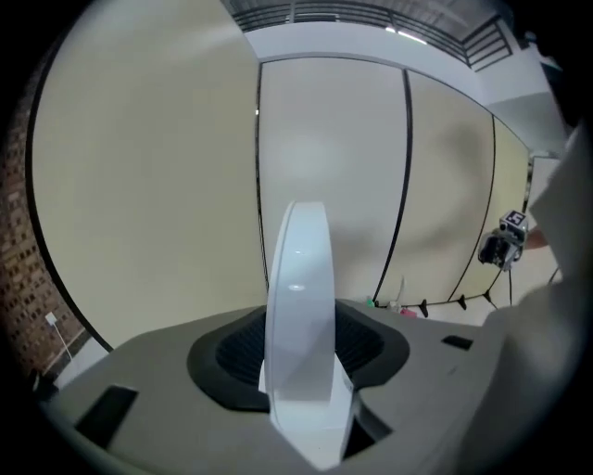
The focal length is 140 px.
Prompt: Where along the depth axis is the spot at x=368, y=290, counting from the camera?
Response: around 984mm

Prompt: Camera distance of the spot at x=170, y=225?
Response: around 567mm

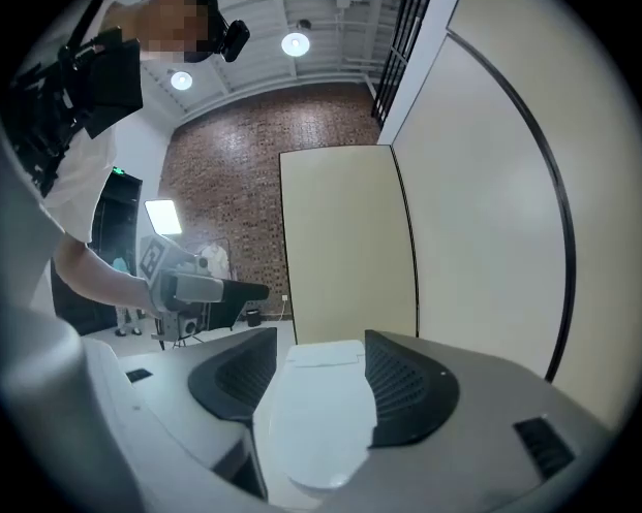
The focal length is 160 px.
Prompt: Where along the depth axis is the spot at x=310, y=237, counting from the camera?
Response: around 1013mm

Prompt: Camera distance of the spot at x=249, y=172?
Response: around 2609mm

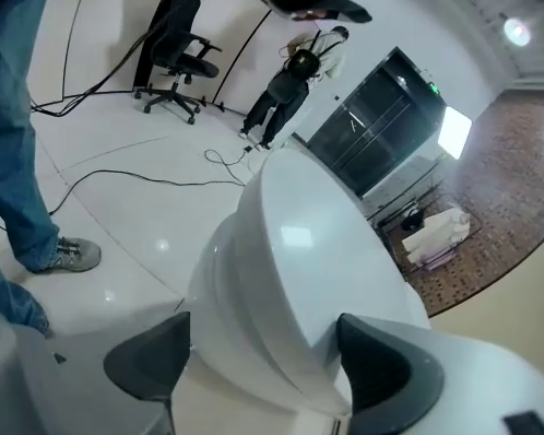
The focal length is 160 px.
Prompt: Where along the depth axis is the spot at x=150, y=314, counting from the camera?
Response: around 380mm

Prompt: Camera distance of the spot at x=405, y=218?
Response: around 2479mm

